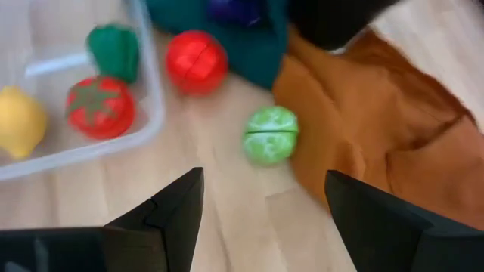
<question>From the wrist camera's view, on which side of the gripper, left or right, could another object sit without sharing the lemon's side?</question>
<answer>Right</answer>
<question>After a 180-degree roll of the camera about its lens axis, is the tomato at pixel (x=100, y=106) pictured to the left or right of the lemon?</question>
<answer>Left</answer>
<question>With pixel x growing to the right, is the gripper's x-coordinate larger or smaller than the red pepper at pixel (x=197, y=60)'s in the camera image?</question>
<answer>Larger</answer>
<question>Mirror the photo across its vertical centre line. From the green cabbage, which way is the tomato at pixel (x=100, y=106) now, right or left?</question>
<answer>Right</answer>
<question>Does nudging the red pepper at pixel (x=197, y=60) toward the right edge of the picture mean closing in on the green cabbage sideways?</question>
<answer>Yes</answer>
